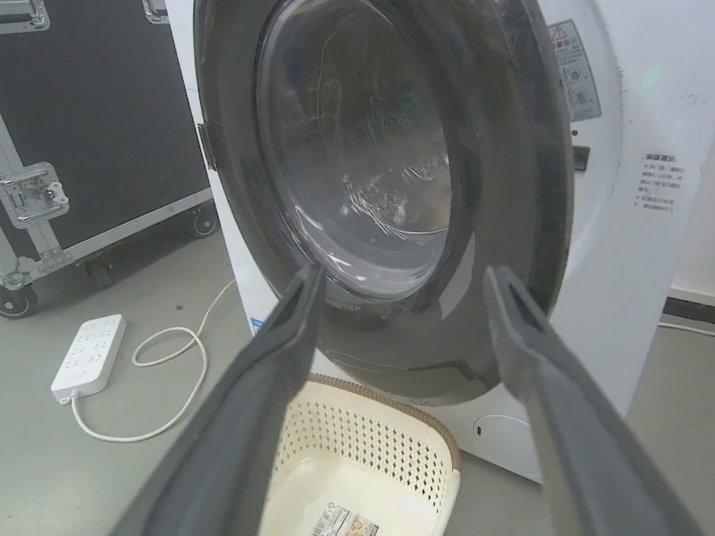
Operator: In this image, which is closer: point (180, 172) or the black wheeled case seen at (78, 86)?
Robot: the black wheeled case seen at (78, 86)
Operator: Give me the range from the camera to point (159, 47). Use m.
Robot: about 1.117m
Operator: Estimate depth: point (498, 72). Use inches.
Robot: about 7.7in
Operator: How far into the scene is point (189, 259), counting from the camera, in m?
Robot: about 1.334m
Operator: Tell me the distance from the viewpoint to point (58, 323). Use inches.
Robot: about 43.0in
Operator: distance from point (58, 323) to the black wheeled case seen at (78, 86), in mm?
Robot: about 602mm
